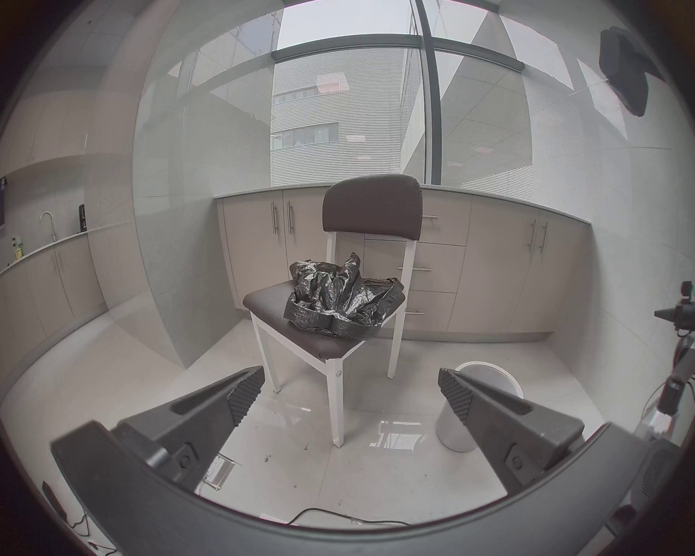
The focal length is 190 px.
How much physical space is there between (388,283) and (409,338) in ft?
2.01

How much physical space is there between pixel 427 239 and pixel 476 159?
0.87 metres

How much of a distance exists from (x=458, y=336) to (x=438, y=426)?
1.893 feet

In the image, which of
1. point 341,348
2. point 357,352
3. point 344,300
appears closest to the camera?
point 341,348

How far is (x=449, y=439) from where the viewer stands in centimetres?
42.9

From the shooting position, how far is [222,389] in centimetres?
6.2

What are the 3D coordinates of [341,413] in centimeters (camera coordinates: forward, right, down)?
(42.9, -1.3, 35.5)

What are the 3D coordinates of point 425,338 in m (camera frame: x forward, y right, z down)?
(0.990, 0.443, 0.338)

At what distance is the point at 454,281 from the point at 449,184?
0.72m

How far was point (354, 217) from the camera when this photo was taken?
2.093ft

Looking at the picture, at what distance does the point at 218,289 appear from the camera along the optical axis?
3.061 feet

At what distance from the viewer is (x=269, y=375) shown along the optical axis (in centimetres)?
64.0

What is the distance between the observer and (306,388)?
712mm

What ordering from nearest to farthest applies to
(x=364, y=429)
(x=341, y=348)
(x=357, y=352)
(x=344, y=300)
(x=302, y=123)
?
1. (x=341, y=348)
2. (x=344, y=300)
3. (x=364, y=429)
4. (x=357, y=352)
5. (x=302, y=123)

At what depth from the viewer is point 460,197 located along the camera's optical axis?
0.66 m

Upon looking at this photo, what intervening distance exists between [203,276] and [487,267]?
1.38 metres

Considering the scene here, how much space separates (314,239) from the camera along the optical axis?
32.72 inches

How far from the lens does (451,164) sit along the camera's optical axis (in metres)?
1.02

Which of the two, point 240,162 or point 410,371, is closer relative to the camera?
point 410,371

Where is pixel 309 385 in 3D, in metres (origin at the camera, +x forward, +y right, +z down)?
(0.727, -0.159, 0.457)

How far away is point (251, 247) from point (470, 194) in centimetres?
104.9

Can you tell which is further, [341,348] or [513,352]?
[513,352]

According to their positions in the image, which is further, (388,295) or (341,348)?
(388,295)
